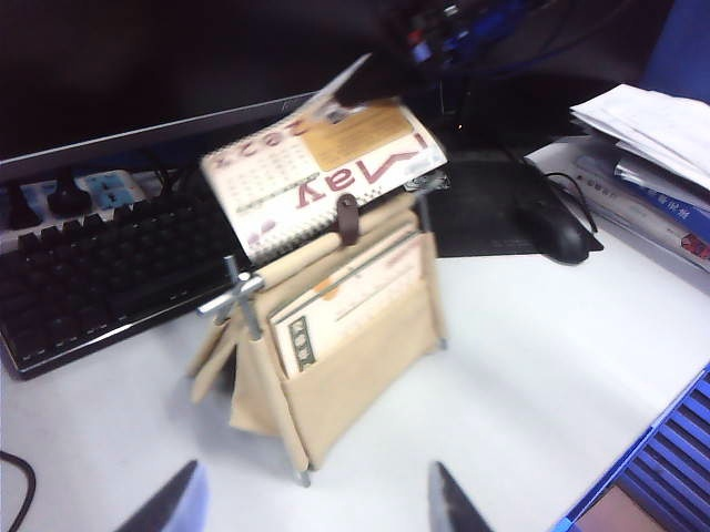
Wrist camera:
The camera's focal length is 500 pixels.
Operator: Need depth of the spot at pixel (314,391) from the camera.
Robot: 34.9 cm.
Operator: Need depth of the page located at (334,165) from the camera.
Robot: 35.1 cm.
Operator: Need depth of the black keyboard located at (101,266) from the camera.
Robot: 45.3 cm.
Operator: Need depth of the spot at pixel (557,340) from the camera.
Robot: 52.1 cm.
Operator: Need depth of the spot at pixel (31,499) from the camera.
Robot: 32.7 cm.
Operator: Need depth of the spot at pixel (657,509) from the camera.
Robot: 119.9 cm.
